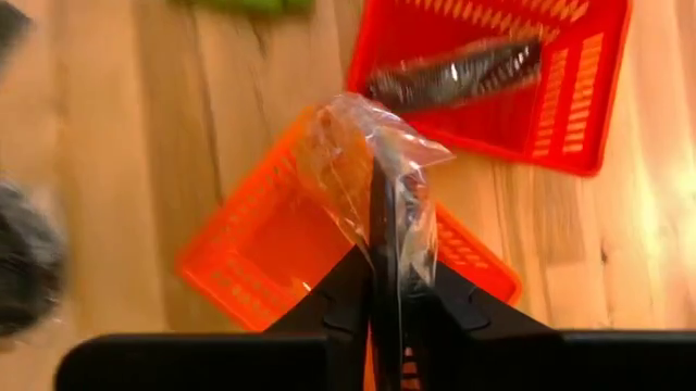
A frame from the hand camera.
- By how much should the gripper move forward to bring its tips level with the red basket at pixel x=587, y=98 (centimetres)? Reply in plain English.
- About 11.4cm, forward only.
- left or right to line up w/ the orange basket at pixel x=235, y=256? Reply in plain English.
- Confirmed: left.
- Tell me whether the jaws would still fall short of the orange basket at pixel x=235, y=256 once pushed 20cm along their axis.
- No
- Sideways and up-down adjustment to point the claw at the red basket at pixel x=587, y=98 (centimetres)? Reply in plain English.
- 12.5cm to the right and 3.8cm up, then it's aligned.
